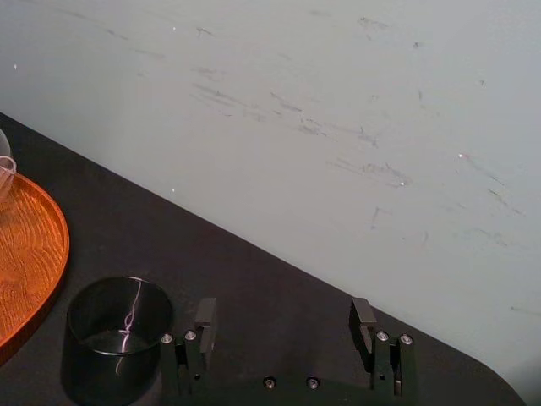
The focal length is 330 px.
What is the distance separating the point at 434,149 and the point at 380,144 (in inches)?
2.07

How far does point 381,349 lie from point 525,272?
29.4 centimetres

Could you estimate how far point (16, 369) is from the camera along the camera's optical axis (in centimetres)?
21.6

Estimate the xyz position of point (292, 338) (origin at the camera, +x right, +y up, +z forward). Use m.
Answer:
(0.020, -0.126, 0.321)

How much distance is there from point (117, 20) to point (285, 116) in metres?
0.239

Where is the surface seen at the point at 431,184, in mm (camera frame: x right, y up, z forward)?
(167, 25, 349)

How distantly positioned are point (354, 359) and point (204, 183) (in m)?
0.271

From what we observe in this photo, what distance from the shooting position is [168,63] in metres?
0.398

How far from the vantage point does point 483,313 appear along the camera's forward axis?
1.225 ft

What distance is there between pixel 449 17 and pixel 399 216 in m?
0.196

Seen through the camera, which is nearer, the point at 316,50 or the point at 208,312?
the point at 208,312

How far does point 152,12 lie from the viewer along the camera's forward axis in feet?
1.261

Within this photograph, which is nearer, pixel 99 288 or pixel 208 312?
pixel 208 312

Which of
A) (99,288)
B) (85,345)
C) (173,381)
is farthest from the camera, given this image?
(99,288)

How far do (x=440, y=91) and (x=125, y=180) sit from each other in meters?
0.400

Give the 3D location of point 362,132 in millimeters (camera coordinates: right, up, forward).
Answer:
(95, 81, 354)

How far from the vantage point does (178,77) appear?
399mm

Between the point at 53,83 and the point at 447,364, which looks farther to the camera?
the point at 53,83

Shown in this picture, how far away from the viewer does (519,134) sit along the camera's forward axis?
31.0 centimetres

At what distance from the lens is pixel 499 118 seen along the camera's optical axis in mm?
312

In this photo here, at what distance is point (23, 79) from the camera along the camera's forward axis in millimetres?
475

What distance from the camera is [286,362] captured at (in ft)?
0.966

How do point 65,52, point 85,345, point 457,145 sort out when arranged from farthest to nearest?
point 65,52 > point 457,145 > point 85,345
